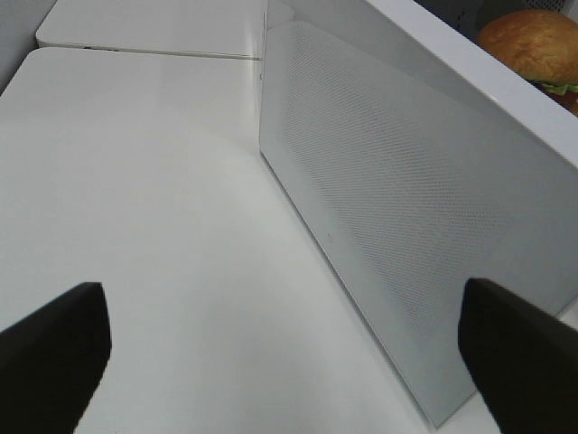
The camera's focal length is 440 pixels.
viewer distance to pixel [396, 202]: 300 mm.
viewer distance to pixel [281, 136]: 463 mm.
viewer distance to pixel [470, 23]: 656 mm.
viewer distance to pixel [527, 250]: 211 mm.
